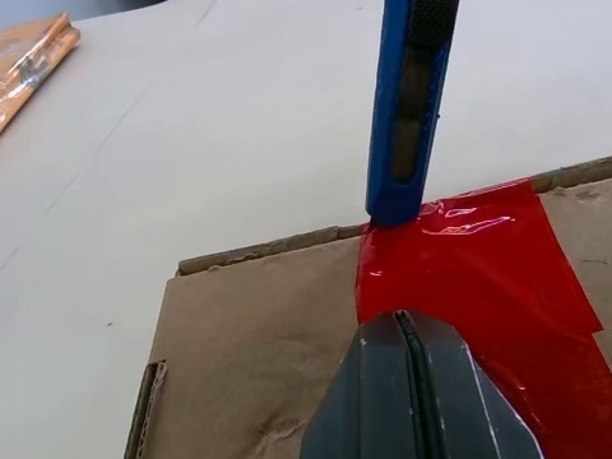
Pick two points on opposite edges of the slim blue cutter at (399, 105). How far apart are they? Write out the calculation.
Actual span ≈ 1.3 cm
Edges: (373, 103), (437, 110)
Apparent span = √((437 − 373)² + (110 − 103)²) = 64 px
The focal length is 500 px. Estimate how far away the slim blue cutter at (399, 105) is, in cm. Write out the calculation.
Distance from the camera = focal length × actual span ÷ apparent span = 500 × 1.3 ÷ 64 = 10.2 cm
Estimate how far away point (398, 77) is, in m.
0.095
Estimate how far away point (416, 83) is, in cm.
9.6
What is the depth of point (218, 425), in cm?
9.9
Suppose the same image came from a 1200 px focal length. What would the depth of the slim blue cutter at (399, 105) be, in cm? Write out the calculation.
Distance from the camera = focal length × actual span ÷ apparent span = 1200 × 1.3 ÷ 64 = 24.4 cm
